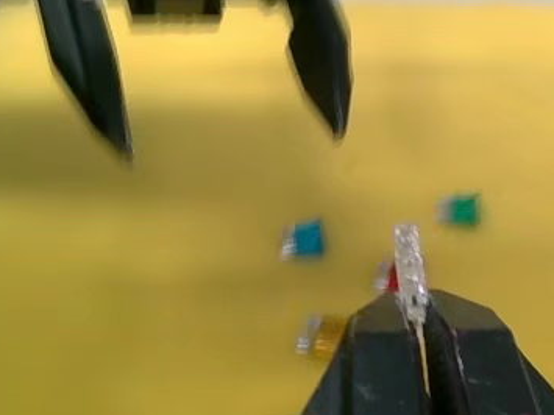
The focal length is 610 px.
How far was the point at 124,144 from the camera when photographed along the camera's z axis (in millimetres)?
211

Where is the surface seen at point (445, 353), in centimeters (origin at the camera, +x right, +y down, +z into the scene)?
(2.1, 1.8, 7.2)

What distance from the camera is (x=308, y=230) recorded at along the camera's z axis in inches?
10.73

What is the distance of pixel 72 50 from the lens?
0.212 meters

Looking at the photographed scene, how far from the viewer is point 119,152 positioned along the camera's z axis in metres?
0.211

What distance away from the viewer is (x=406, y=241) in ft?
0.343

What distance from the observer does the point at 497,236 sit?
265 mm

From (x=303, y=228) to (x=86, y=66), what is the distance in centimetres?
11.1

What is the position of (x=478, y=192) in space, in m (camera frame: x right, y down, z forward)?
(0.097, -0.007, 0.287)

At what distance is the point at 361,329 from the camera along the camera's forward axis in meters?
0.074

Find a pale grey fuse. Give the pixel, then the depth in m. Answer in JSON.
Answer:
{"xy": [406, 272], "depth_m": 0.096}

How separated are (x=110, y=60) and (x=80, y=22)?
0.047 ft

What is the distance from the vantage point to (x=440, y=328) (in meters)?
0.076

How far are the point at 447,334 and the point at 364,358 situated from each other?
1.2 centimetres

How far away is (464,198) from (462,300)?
209 mm
